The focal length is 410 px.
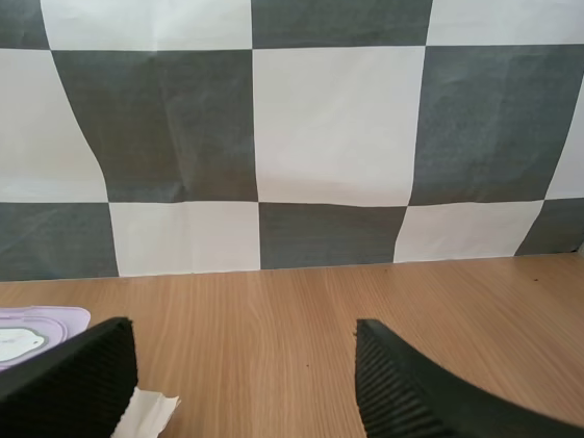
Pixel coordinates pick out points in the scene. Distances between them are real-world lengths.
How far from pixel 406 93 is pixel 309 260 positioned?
209 mm

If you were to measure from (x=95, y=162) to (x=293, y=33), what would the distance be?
0.22 meters

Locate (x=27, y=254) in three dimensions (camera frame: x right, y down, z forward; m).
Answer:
(-0.282, 0.038, 0.427)

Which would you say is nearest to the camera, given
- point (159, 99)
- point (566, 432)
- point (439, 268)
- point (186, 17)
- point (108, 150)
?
point (566, 432)

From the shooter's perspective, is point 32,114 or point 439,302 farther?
point 439,302

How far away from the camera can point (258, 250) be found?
17.99 inches

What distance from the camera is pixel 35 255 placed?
42.8cm

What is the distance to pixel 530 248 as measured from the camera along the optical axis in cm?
49.8

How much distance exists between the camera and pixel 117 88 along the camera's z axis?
343mm

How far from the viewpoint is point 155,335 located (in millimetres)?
360

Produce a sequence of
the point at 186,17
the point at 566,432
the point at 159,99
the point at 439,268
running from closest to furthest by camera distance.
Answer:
the point at 566,432 < the point at 186,17 < the point at 159,99 < the point at 439,268

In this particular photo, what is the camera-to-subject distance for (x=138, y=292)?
421 mm

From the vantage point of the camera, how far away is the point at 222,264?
18.07 inches

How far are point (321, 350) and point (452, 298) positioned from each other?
165 mm

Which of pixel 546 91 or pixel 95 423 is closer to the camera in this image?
pixel 95 423

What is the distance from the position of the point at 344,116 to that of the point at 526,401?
11.06 inches

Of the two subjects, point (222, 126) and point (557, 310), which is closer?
point (222, 126)

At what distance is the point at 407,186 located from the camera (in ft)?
1.39

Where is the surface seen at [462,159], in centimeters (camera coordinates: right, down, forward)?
(17.7, -6.1, 41.6)

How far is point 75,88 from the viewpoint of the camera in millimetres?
342

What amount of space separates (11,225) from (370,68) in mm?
392

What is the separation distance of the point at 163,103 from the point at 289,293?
0.22m

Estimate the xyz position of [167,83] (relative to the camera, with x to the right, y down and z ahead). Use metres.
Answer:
(-0.106, -0.115, 0.342)
